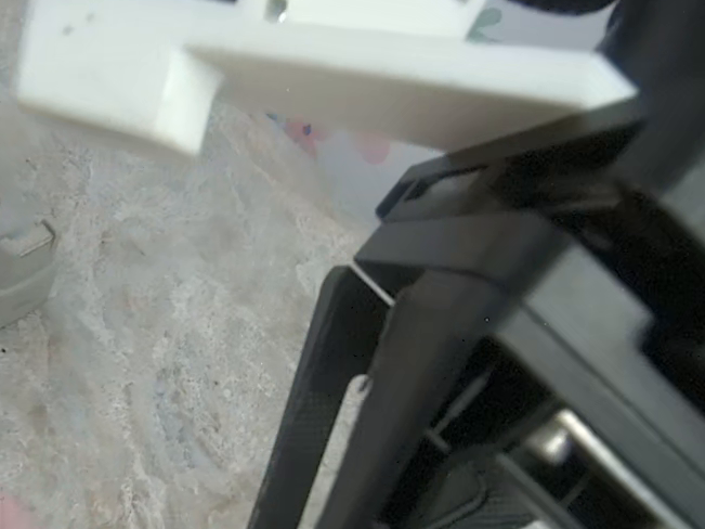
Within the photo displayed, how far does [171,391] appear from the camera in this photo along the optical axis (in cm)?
37.6

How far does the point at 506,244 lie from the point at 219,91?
0.160 feet

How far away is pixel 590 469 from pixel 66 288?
323mm

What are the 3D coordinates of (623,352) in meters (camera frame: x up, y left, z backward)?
(-0.011, -0.032, -0.102)

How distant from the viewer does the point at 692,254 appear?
9.9 centimetres

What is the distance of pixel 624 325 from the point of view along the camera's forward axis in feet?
0.337

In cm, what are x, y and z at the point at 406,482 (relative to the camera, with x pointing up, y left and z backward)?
(-2.9, -0.7, -10.7)

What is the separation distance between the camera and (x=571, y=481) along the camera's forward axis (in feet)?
0.362

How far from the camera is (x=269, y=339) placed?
45.4cm

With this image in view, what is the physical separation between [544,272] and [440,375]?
0.056 feet

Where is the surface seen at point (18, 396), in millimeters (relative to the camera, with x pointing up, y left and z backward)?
(-57, 156, -313)

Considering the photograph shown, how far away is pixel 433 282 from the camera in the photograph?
0.114m

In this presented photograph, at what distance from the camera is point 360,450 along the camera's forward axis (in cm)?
11.0

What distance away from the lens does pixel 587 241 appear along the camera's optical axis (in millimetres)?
107

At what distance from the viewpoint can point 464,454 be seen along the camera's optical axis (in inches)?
4.12

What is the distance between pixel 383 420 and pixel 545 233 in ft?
0.102
